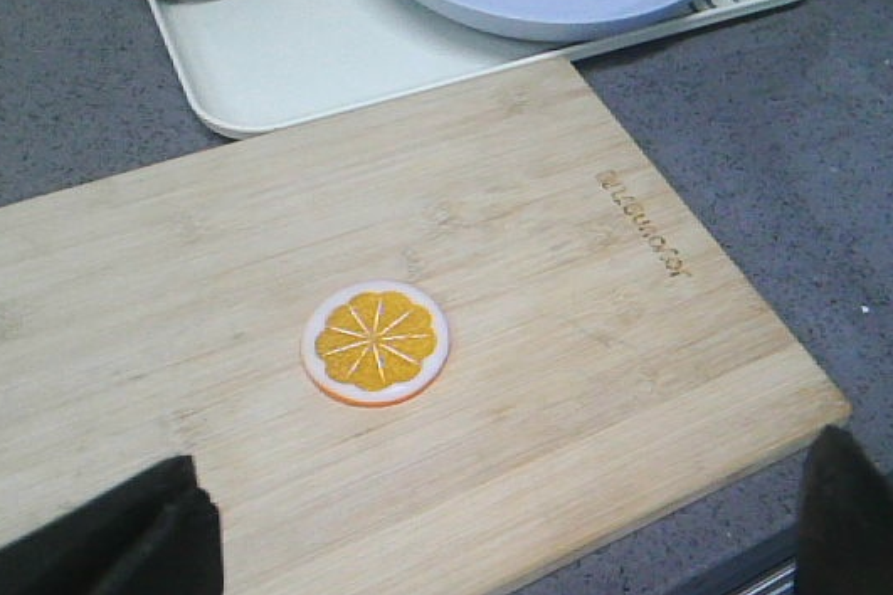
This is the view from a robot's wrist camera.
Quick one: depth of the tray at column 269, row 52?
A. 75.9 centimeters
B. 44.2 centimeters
B
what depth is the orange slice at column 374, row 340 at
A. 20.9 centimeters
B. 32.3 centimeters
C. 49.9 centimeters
B
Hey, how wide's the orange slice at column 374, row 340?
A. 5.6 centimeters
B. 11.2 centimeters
A
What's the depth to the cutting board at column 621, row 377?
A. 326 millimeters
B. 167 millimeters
A
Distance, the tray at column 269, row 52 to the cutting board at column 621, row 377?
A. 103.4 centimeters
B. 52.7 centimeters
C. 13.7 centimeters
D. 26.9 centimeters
D
